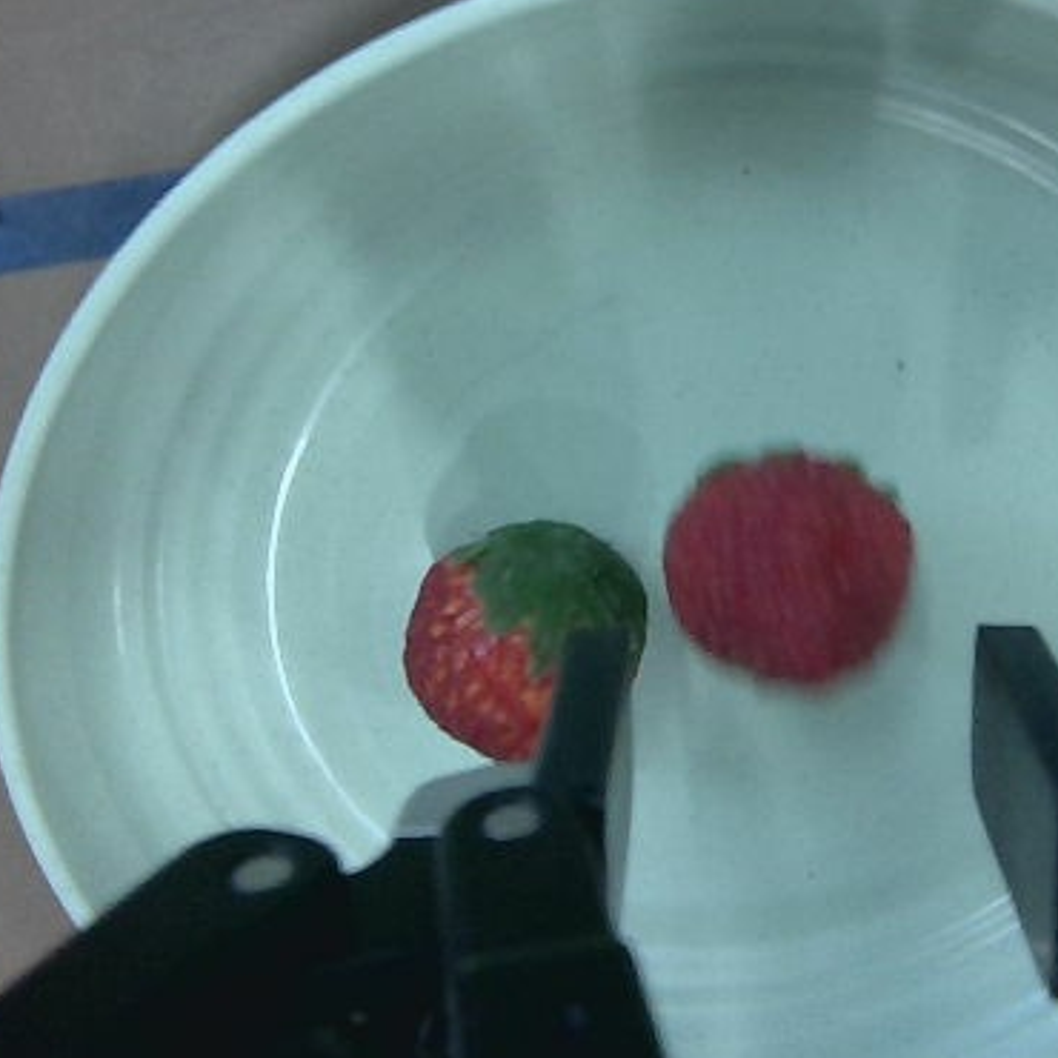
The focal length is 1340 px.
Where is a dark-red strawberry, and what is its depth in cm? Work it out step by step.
Location: (501, 601)
Endpoints: (428, 710), (605, 547)
Size in pixels = sqrt((605 - 428)^2 + (710 - 547)^2) = 241 px
Actual size ≈ 3.1 cm
Distance from the camera = focal length * actual size / size in pixels = 1340 * 3.1 / 241 = 17.2 cm
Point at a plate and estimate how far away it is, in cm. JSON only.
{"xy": [641, 215], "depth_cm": 17.2}
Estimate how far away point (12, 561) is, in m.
0.161
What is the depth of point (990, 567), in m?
0.201
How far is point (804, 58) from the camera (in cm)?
15.9
